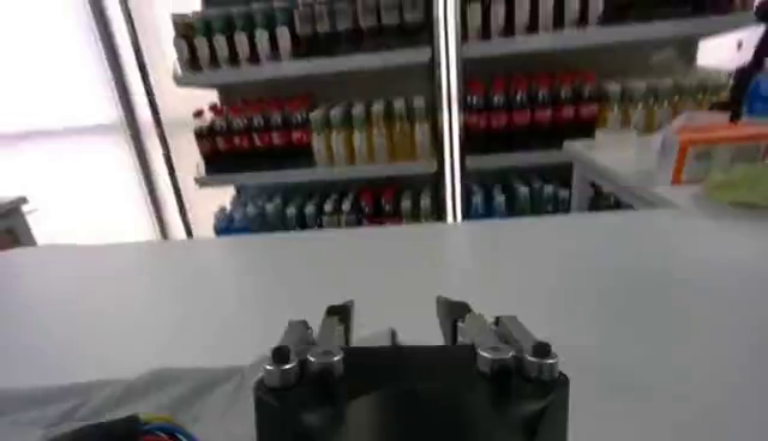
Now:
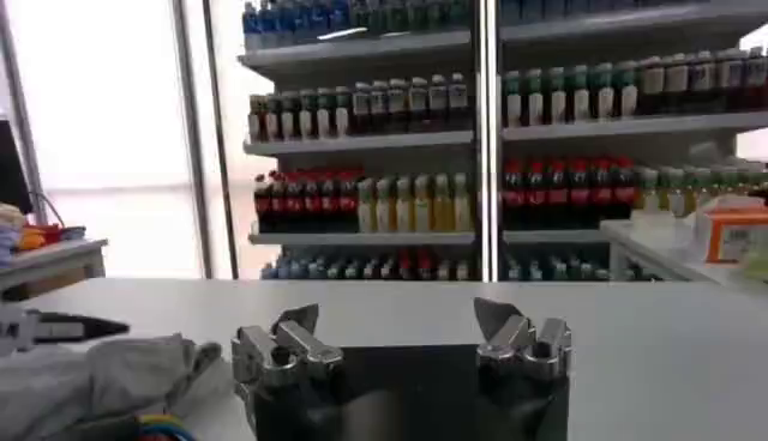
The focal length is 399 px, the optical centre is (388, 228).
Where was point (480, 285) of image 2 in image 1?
[445, 228]
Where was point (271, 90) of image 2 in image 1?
[197, 7]
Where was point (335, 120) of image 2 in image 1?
[276, 41]
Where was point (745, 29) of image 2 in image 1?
out of view
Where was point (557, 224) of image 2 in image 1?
[520, 147]
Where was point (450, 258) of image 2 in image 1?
[413, 186]
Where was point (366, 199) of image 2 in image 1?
[320, 131]
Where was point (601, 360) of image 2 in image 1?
[575, 309]
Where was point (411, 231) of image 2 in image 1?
[370, 163]
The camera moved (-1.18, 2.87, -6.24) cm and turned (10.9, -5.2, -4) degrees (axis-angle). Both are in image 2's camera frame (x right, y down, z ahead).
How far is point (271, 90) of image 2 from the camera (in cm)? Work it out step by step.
Same point in image 1: (197, 7)
Lens distortion: small
With the camera's turn undone = (197, 7) rotated by (-10.9, 5.2, 4) degrees = (264, 94)
Parallax in x = 264 - 271 = -7 px, too small to triangulate
Depth ≈ 208.4 cm
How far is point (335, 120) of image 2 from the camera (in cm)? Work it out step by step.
Same point in image 1: (276, 41)
Lens distortion: small
With the camera's turn undone = (276, 41) rotated by (-10.9, 5.2, 4) degrees = (330, 124)
Parallax in x = 330 - 335 = -5 px, too small to triangulate
Depth ≈ 151.7 cm
